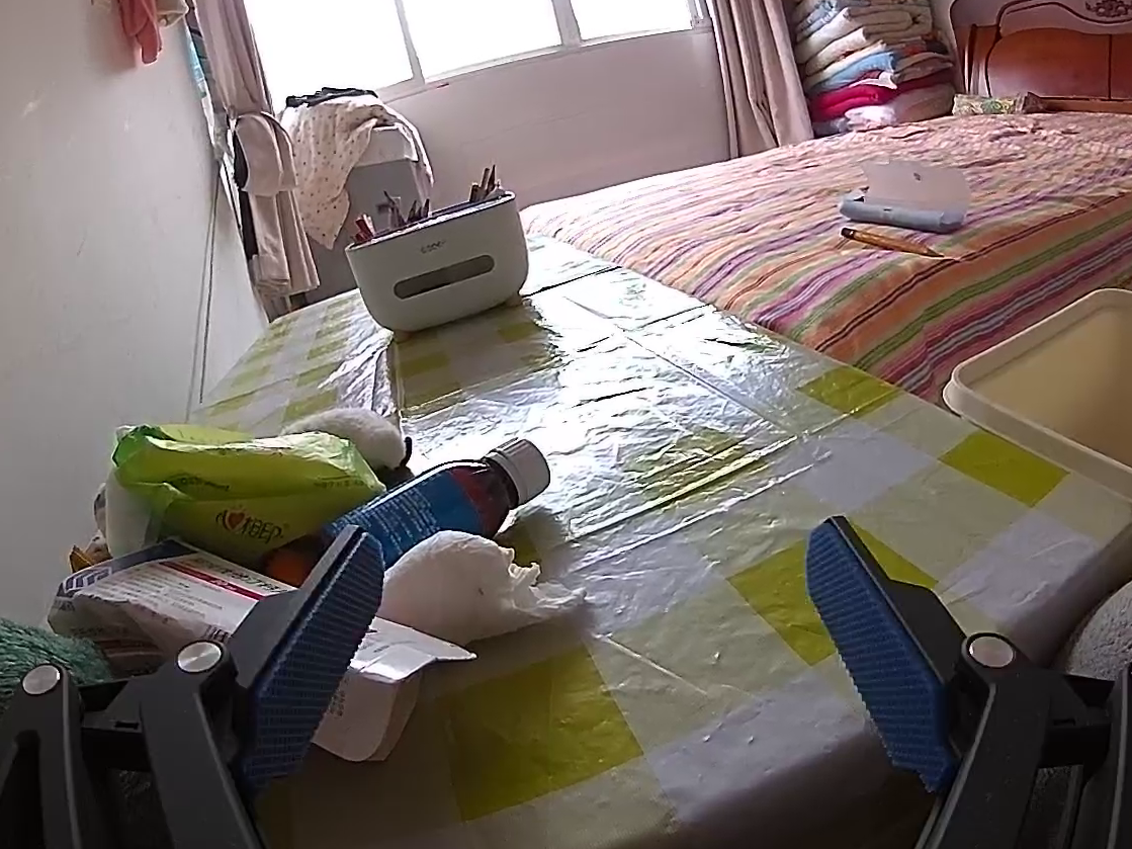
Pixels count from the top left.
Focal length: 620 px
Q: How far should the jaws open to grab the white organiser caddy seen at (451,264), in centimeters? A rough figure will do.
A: 12 centimeters.
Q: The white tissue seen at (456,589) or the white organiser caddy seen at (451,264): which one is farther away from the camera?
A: The white organiser caddy.
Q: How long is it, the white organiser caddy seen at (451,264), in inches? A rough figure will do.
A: 8 inches.
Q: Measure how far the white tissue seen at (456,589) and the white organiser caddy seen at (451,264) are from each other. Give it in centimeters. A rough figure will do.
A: 50 centimeters.
